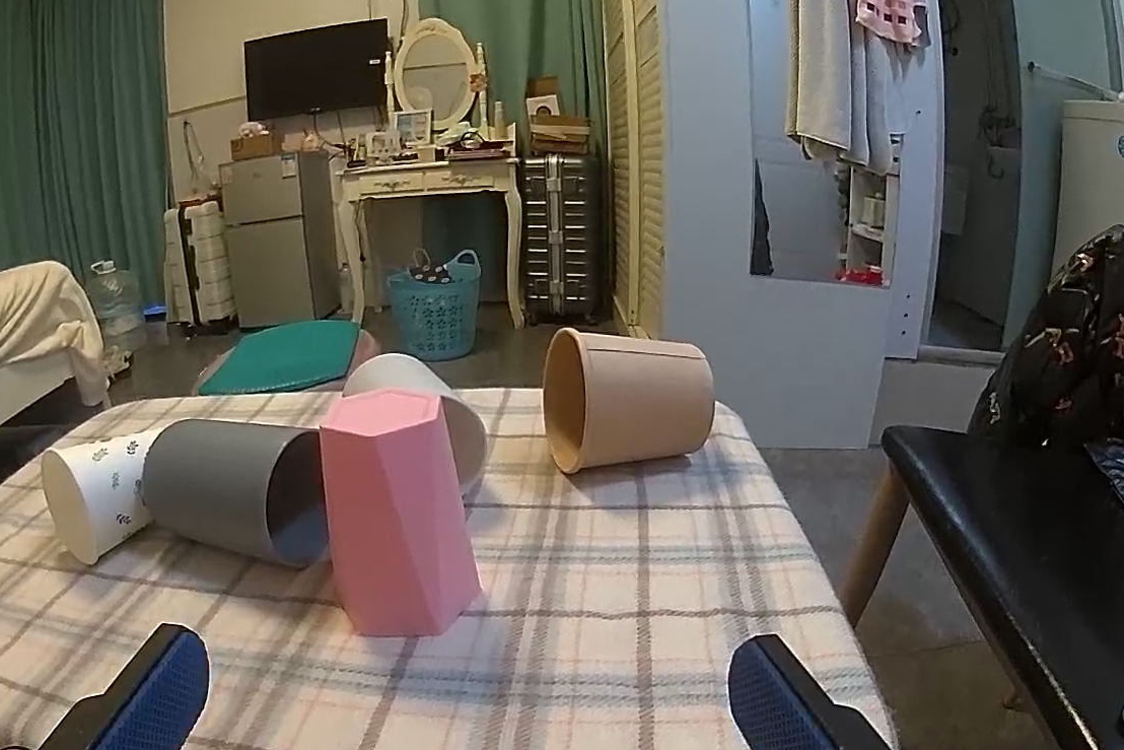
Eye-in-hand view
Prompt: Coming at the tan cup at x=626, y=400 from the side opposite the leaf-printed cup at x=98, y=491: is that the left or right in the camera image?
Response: right

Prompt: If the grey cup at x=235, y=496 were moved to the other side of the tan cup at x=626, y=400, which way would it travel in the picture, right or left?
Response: right

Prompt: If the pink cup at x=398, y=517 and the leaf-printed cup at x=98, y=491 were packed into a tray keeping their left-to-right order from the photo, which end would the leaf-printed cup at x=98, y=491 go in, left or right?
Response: left

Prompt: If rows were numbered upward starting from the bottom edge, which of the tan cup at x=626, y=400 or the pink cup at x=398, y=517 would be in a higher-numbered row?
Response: the tan cup

